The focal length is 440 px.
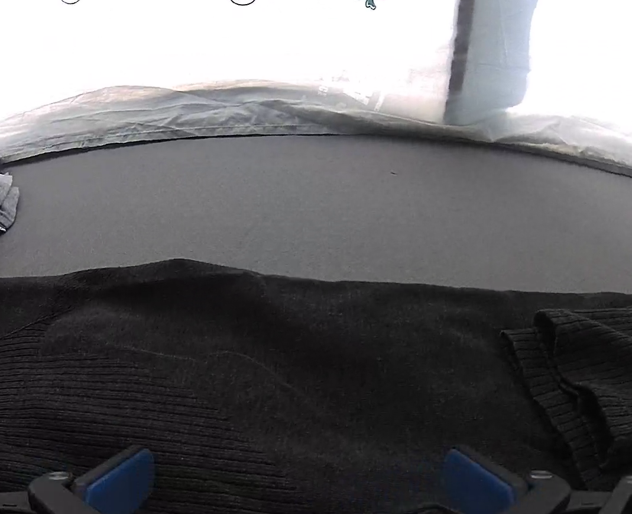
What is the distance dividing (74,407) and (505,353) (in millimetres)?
223

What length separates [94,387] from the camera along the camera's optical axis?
190 mm

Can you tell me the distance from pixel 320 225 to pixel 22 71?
429 mm

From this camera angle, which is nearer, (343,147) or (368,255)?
(368,255)

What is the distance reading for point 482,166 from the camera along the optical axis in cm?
41.9

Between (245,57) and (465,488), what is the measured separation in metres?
0.453

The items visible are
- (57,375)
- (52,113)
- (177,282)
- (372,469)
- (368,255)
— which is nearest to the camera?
(372,469)

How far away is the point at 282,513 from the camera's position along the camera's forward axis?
0.148 metres

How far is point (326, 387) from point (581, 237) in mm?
278

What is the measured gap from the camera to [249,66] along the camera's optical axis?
450 millimetres

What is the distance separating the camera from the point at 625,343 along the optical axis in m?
0.202

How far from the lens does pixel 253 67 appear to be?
451 millimetres

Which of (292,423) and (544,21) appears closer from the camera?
(292,423)

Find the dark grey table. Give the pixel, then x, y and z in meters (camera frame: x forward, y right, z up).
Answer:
(300,204), at (0.350, -0.012, 0.042)

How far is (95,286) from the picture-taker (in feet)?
0.819

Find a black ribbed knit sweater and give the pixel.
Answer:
(241, 376)

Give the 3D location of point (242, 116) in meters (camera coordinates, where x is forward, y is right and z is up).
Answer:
(0.459, -0.077, 0.154)

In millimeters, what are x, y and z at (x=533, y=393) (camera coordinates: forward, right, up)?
(193, 109, -63)

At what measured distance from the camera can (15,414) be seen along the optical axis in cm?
18.0
